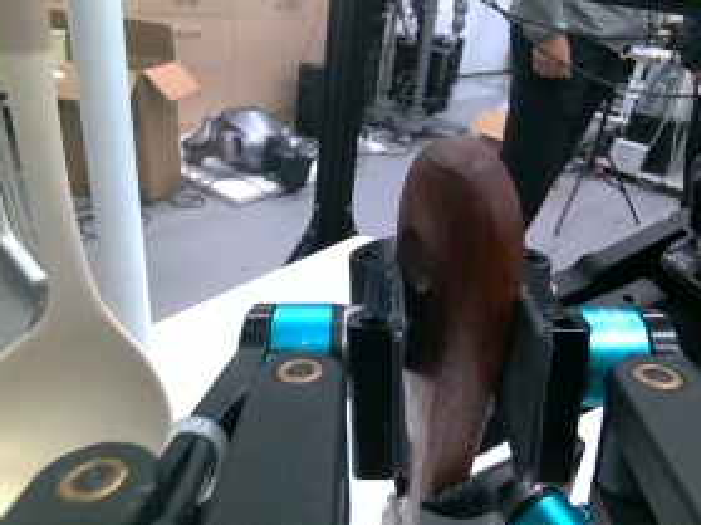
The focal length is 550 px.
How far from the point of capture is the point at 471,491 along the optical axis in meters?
0.121

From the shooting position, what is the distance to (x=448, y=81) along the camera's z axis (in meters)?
4.128

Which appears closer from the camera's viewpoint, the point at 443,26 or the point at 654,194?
the point at 654,194

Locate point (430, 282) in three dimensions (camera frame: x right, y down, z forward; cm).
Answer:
(1.3, 0.3, 8.8)

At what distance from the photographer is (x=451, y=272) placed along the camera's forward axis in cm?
8.5

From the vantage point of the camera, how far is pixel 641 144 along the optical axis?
3199 mm

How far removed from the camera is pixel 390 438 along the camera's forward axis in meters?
0.080

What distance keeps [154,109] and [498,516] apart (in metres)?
2.204

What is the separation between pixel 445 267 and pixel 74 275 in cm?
17.1

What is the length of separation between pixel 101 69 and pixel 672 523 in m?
0.232

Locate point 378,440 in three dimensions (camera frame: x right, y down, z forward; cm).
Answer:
(0.4, 2.6, 8.0)

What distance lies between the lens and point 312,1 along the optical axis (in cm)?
323.3

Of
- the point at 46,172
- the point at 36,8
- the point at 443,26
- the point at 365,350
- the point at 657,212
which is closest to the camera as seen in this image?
the point at 365,350

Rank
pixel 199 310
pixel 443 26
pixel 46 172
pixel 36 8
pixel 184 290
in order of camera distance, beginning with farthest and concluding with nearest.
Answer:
pixel 443 26, pixel 184 290, pixel 199 310, pixel 46 172, pixel 36 8

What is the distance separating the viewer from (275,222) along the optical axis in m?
2.228

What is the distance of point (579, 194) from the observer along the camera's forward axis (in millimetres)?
2980

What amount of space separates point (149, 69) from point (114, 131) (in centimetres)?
200.0

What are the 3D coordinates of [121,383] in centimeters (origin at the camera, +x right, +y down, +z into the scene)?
(-9.3, 4.9, 23.0)

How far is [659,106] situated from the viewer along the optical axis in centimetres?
317.1

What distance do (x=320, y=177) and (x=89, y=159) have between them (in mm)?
1275

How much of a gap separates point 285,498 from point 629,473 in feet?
0.148

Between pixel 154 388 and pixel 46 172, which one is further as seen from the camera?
pixel 154 388

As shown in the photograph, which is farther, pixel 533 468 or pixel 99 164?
pixel 99 164
